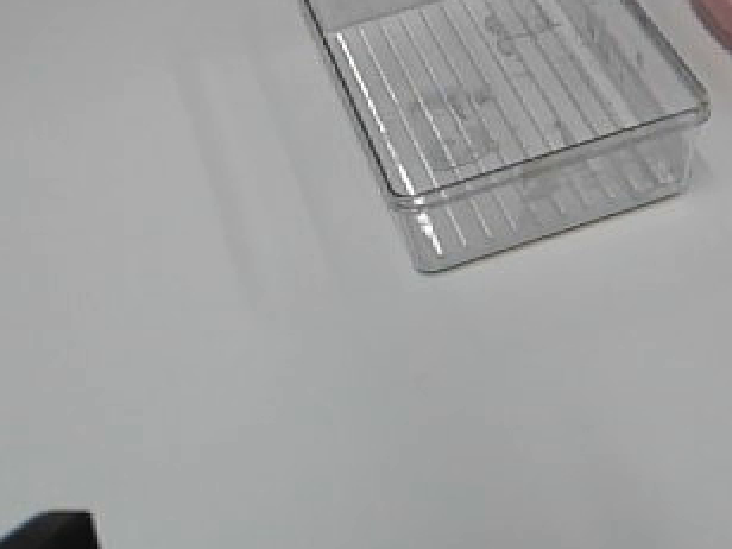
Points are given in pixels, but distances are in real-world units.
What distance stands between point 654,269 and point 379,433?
0.130m

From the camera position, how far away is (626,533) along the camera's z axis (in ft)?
1.269

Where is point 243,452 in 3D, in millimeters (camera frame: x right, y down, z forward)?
(-44, 65, 432)

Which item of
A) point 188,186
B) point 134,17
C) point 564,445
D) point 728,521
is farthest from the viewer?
point 134,17

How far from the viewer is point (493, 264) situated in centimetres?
47.5

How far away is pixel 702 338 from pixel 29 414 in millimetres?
256

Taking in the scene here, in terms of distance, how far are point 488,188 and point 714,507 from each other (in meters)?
0.145

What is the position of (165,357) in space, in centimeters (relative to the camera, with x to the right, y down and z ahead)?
(-7.8, 3.2, 46.7)

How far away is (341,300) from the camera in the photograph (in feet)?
1.554

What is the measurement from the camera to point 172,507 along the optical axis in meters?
0.422

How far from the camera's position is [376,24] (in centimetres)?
59.0

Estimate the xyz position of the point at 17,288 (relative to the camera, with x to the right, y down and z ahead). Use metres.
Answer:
(-0.143, 0.006, 0.504)

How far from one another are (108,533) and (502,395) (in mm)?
147

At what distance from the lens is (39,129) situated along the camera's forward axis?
0.571 metres

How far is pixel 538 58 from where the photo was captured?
554 millimetres

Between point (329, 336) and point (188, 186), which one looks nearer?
point (329, 336)

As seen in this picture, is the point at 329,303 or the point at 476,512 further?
the point at 329,303

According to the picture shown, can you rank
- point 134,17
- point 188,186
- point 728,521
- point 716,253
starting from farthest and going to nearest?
point 134,17 → point 188,186 → point 716,253 → point 728,521

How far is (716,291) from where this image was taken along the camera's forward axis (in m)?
0.449

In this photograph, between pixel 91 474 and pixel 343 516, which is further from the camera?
pixel 91 474

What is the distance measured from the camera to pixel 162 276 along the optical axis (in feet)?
1.628

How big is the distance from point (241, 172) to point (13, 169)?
106 mm

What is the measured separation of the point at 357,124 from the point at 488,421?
5.28 inches
